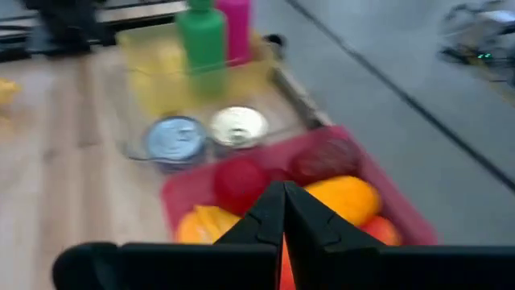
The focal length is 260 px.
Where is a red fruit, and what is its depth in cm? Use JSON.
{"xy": [242, 180], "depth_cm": 28.8}
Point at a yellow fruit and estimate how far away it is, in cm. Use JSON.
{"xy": [344, 192], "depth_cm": 27.4}
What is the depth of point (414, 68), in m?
2.15
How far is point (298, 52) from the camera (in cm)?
221.8
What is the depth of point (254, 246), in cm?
3.5
